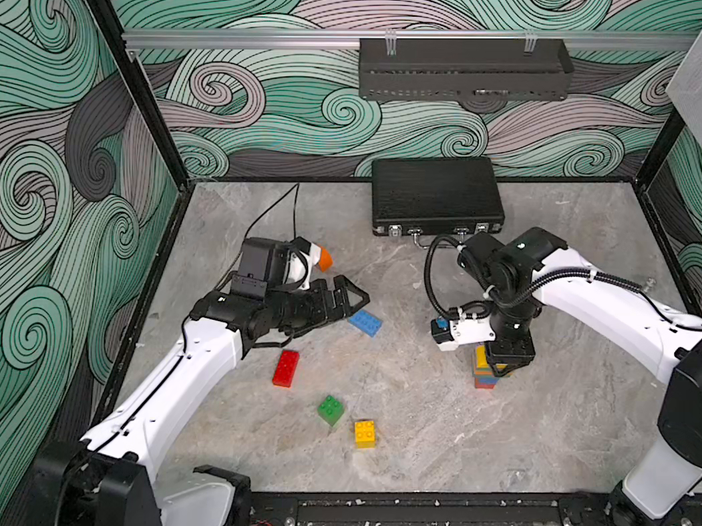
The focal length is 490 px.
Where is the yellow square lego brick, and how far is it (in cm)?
(365, 432), 80.7 cm
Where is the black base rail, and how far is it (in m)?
(515, 510), 0.769 m
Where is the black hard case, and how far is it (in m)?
(407, 195), 1.126 m
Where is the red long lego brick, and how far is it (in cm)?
(288, 360), 90.9 cm
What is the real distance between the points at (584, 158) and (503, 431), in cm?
71.9
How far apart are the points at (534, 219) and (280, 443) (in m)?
0.746
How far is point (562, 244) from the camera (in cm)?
60.0
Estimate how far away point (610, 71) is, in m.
1.041
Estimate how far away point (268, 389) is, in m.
0.898
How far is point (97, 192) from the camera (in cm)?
93.1
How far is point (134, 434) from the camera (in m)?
0.436
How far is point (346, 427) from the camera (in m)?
0.848
